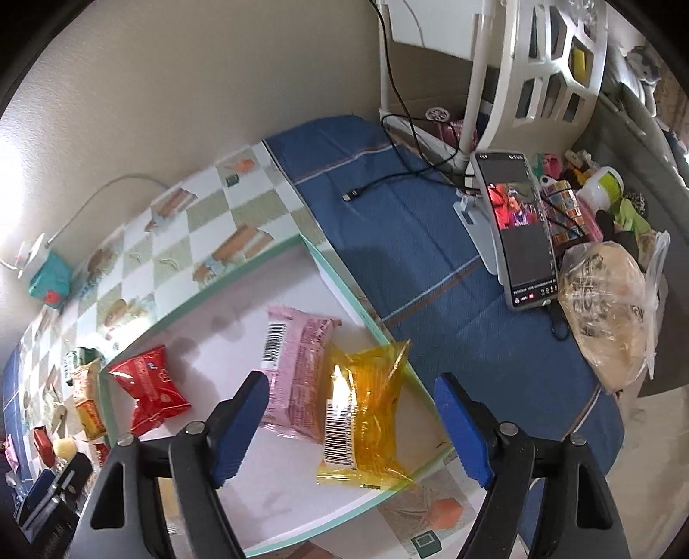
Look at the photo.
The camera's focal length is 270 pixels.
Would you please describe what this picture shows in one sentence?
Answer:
A gripper reaches over a white tray with a green rim holding several wrapped packets, with a phone, cables and a filled plastic bag on and around the cloth-covered surface to the right.
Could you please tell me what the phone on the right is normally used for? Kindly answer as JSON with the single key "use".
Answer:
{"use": "making calls, sending messages and watching videos"}
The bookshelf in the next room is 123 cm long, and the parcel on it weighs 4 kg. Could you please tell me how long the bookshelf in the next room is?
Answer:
It is 123 cm long.
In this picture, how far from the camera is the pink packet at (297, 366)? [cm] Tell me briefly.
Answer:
The depth is 18.2 cm.
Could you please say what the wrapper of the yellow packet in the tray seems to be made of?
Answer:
It seems to be made of thin, shiny plastic.
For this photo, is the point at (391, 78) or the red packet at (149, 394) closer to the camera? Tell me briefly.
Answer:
The red packet at (149, 394) is closest.
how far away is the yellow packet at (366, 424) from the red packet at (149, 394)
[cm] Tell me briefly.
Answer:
About 19.1 cm.
